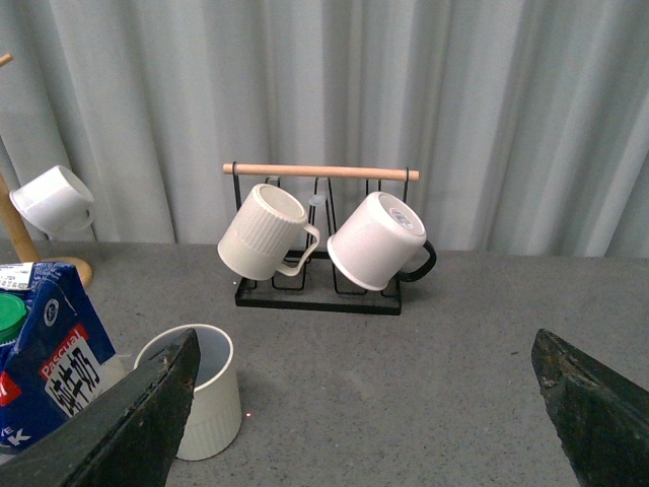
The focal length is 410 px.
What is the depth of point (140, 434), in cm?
7.3
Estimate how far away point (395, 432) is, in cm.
38.7
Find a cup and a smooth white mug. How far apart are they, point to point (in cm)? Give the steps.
Cup: at (269, 222), depth: about 46.3 cm
Smooth white mug: at (213, 425), depth: about 34.2 cm
Difference in the image plane: about 18.3 cm
Depth difference = 46.3 - 34.2 = 12.1 cm
Distance = sqrt(difference in the image plane^2 + depth difference^2) = sqrt(18.3^2 + 12.1^2) = 21.9 cm
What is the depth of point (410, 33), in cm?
53.0
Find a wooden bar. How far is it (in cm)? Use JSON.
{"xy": [262, 169], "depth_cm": 52.1}
